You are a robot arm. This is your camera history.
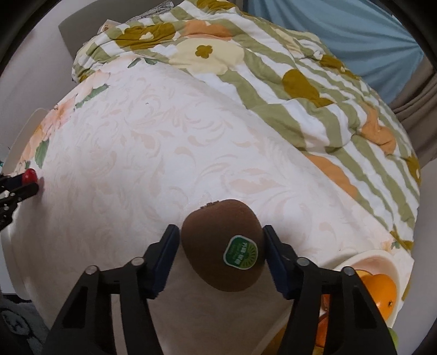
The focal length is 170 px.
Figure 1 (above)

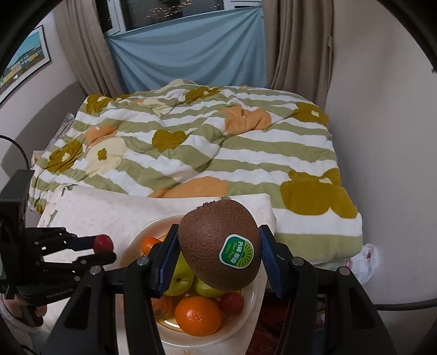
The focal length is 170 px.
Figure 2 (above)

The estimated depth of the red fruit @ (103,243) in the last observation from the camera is 16.3 centimetres.
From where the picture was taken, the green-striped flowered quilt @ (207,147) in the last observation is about 60.6 centimetres away.
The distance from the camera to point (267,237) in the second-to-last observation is 10.0 centimetres.
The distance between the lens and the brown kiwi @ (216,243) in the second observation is 8.9 centimetres.
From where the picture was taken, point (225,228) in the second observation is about 9.3 centimetres away.
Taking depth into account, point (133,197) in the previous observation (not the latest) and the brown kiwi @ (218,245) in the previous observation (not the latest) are 9.1 centimetres apart.
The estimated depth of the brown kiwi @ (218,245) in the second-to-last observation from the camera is 9.0 centimetres.
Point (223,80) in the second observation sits 116.8 centimetres from the camera.
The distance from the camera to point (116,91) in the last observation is 112.6 centimetres.
